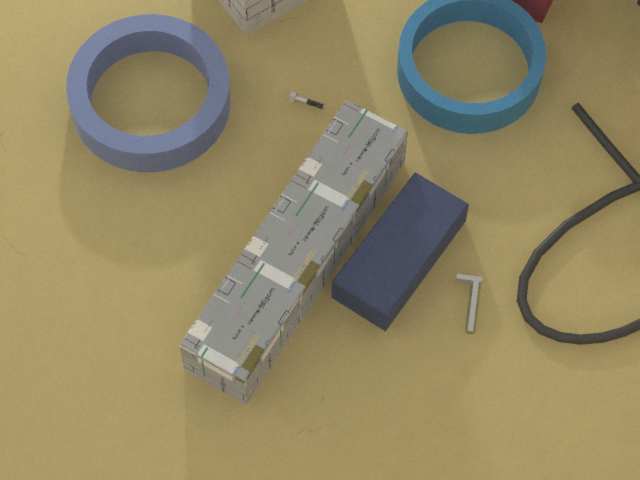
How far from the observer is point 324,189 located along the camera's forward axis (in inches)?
39.42

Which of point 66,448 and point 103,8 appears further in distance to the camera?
point 103,8

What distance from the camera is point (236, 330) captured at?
3.154 ft

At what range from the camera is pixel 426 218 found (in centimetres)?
101.1

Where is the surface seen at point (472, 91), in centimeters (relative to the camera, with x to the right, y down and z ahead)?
(9.7, -9.4, 107.9)

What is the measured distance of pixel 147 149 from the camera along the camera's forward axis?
1.031m

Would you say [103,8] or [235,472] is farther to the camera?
[103,8]

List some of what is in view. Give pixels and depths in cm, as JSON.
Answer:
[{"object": "bolt", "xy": [305, 100], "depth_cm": 106.9}]

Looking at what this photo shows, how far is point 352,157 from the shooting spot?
101.1cm

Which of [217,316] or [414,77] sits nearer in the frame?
[217,316]

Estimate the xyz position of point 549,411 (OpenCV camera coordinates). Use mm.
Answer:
(133, 100, 984)

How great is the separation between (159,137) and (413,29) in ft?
0.576

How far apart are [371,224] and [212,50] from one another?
5.89 inches

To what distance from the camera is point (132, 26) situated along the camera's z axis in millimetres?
1070

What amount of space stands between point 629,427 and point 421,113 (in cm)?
23.7

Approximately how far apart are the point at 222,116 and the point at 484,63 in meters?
0.174

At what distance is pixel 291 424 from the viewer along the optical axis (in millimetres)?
980

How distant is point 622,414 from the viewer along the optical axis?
0.983 m
